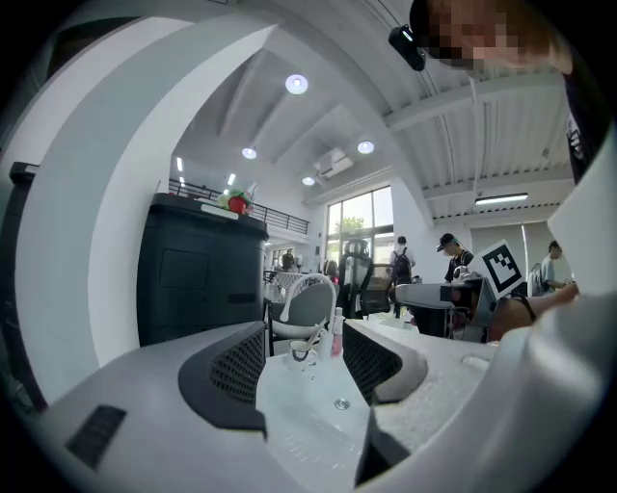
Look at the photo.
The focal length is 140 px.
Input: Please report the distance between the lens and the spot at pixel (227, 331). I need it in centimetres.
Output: 8.1
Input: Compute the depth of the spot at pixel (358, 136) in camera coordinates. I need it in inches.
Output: 162.2
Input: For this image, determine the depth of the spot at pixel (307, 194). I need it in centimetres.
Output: 735.4
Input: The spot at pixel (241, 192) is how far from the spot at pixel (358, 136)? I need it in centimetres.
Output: 545.8
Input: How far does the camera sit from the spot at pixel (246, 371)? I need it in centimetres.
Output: 7.6
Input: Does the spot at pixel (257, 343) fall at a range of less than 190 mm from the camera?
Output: yes
